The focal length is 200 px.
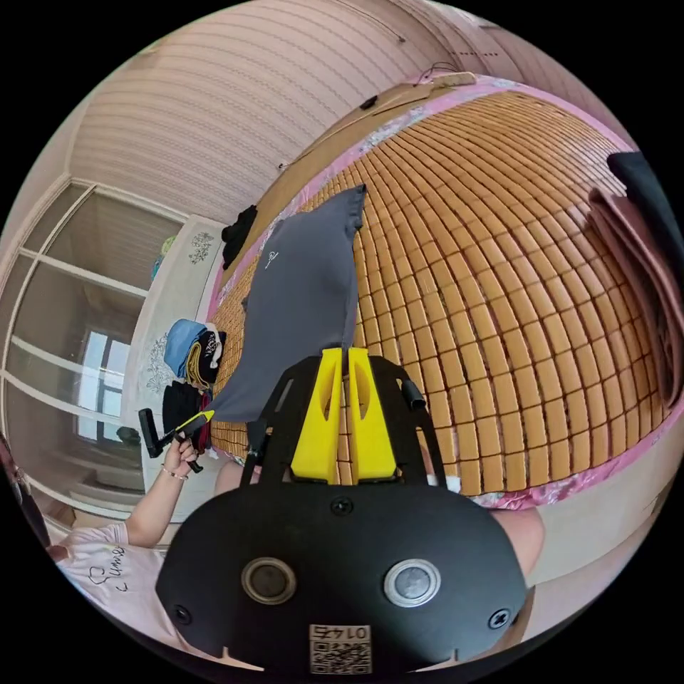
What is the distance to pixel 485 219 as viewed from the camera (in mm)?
171

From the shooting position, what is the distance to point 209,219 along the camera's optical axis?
1279 mm

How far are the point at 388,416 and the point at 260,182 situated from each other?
5.849ft

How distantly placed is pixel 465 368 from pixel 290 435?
16.8 cm

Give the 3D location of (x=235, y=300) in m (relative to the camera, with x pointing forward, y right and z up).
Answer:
(0.766, -0.464, 0.210)

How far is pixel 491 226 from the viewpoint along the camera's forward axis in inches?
6.53

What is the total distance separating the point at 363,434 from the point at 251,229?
1.368m

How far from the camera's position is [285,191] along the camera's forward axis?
79.4 cm

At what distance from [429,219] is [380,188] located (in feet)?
0.547

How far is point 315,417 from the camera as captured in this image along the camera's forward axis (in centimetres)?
7.5

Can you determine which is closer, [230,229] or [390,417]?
[390,417]

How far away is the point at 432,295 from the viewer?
205mm

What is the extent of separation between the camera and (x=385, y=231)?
0.277 m

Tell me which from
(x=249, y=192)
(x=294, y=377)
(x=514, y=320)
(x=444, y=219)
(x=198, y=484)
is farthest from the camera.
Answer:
(x=249, y=192)

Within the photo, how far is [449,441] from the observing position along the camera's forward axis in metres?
0.162

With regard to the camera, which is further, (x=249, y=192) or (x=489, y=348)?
(x=249, y=192)

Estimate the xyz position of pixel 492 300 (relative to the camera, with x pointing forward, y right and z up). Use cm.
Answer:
(16.0, 14.4, 4.8)

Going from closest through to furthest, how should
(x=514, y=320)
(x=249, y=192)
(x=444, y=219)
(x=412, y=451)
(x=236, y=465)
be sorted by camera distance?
(x=412, y=451)
(x=514, y=320)
(x=444, y=219)
(x=236, y=465)
(x=249, y=192)

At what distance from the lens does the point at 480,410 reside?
15.0cm

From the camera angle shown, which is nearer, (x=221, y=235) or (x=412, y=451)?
(x=412, y=451)

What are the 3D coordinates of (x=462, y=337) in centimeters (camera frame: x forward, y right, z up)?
(17.6, 11.5, 1.2)

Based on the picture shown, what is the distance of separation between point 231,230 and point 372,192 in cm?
131.2

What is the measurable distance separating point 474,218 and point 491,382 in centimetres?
19.3
